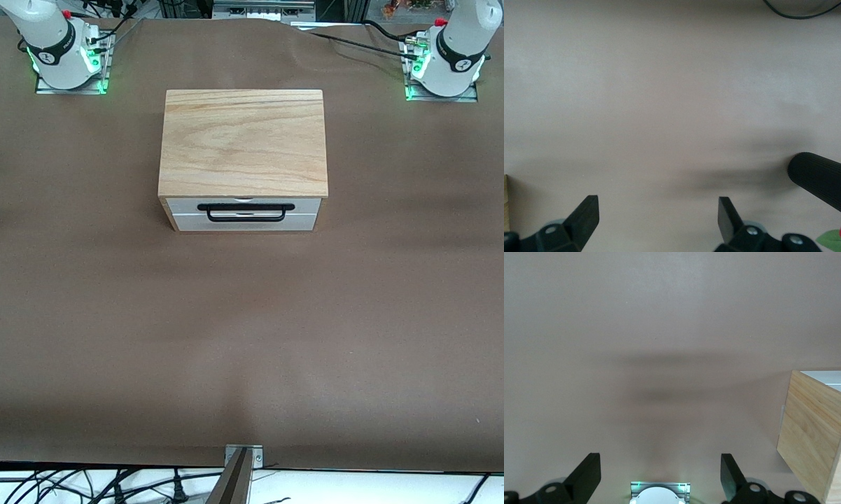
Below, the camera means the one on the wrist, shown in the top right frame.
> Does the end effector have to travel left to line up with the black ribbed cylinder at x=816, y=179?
No
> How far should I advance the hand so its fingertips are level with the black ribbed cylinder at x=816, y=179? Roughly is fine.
About 28 centimeters
